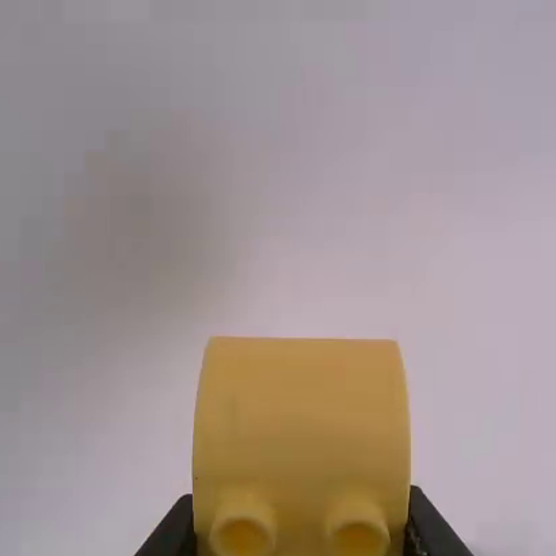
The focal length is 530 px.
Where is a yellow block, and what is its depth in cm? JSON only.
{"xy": [303, 430], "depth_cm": 7.4}
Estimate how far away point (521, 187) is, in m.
0.19
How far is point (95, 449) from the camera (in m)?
0.18
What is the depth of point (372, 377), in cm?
8.0
